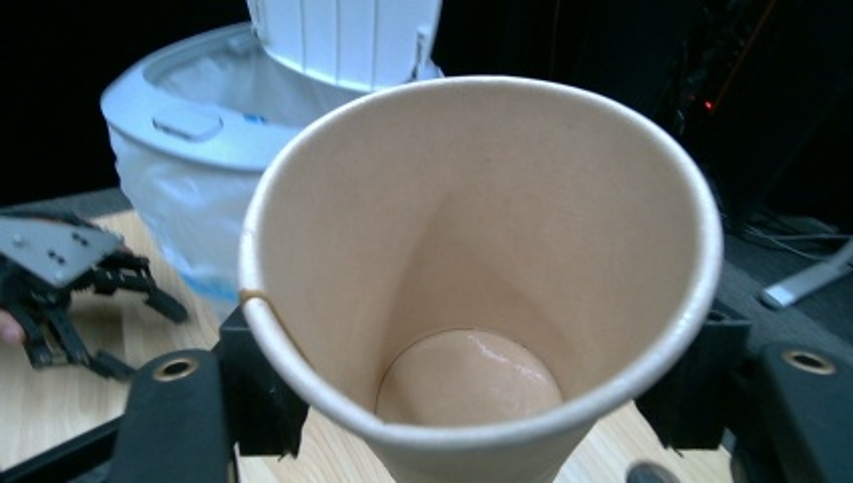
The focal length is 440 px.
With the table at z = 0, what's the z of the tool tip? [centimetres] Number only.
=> 28.2
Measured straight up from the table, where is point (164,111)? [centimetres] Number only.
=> 25.5
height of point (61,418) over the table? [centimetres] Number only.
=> 0.0
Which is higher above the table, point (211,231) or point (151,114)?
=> point (151,114)
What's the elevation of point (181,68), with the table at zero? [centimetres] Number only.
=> 24.9
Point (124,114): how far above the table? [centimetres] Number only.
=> 25.0
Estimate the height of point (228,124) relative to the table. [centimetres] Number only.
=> 25.5
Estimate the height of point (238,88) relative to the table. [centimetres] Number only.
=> 22.3
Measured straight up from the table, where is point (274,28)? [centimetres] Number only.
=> 26.8
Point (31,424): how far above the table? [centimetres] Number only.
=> 0.0
